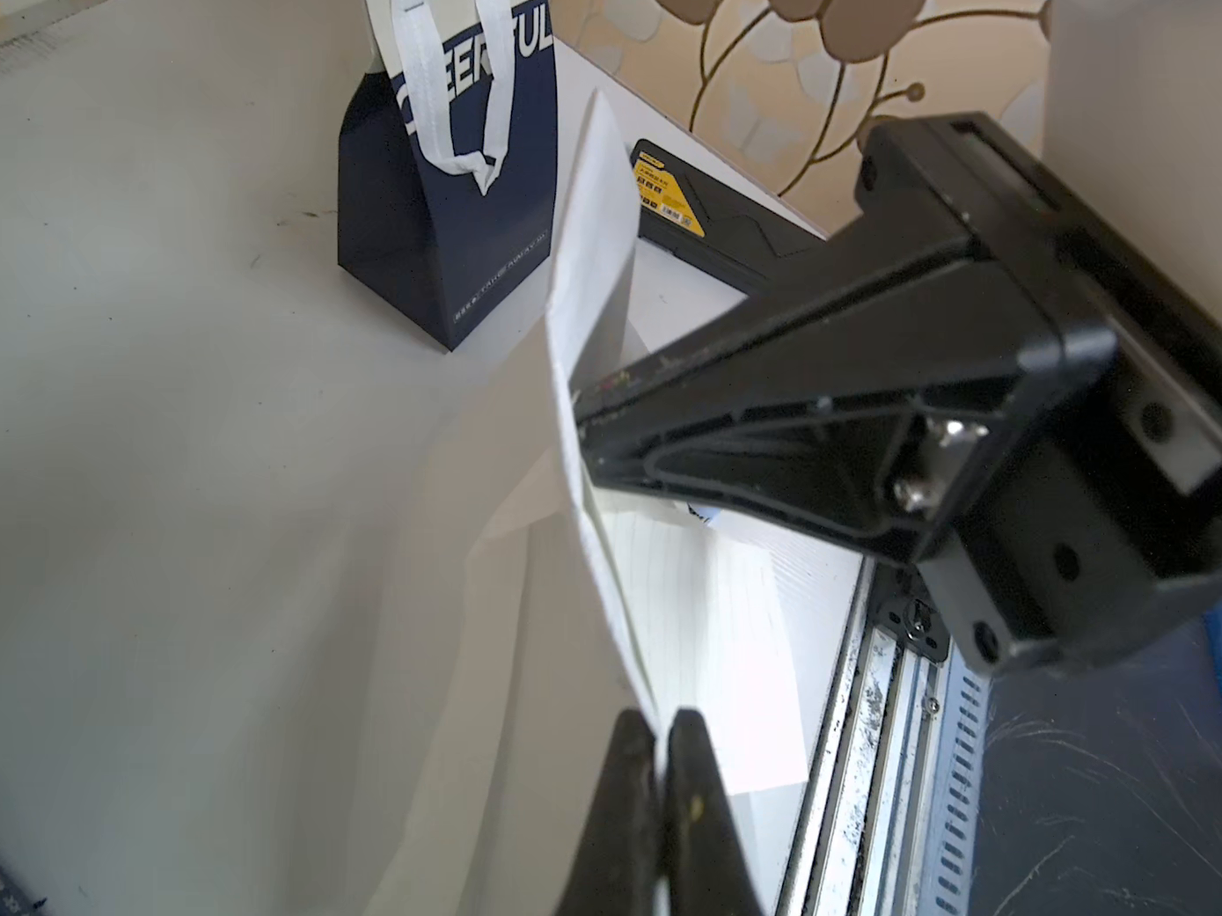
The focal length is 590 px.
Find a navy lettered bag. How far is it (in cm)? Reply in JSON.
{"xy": [450, 128], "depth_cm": 30.9}
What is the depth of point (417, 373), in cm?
40.3
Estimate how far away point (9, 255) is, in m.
0.343
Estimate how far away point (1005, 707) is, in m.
0.460
